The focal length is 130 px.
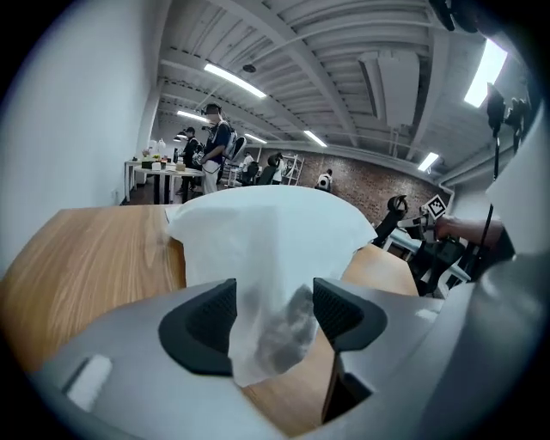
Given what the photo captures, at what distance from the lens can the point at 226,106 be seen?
11.066 feet

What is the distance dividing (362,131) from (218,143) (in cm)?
397.9

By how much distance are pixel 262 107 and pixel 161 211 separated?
4682 mm

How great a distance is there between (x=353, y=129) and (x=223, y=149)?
3.554m

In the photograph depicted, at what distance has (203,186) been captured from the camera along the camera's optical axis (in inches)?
69.39

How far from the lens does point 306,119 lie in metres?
3.561

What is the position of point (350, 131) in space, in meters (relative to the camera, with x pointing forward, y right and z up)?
(2.790, 2.053, 2.330)

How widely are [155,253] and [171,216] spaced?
18.6 cm

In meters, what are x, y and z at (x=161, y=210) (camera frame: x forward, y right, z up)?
(0.352, -0.374, 0.026)

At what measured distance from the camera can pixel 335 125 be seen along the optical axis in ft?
10.633

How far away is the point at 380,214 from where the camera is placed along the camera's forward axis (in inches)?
142.85

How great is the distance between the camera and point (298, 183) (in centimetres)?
573.0

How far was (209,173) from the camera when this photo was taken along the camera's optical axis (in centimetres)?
166.9

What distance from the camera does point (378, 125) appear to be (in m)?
2.298

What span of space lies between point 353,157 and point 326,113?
194.3 centimetres

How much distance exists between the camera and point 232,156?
5.830ft

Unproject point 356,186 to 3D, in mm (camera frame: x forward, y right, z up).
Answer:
(4106, 2952, 1137)
